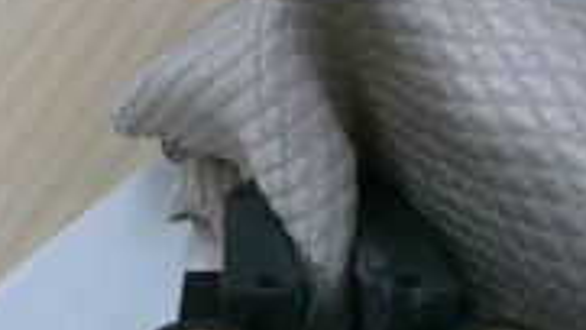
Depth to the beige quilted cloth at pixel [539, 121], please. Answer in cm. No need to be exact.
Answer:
Maybe 8cm.
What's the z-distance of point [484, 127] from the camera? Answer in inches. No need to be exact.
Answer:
Its depth is about 3in.
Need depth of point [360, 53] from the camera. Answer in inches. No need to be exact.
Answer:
3in or so.
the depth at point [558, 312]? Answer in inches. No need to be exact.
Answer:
About 3in from the camera.
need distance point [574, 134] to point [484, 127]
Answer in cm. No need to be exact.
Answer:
Roughly 1cm.
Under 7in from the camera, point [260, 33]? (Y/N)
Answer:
Y
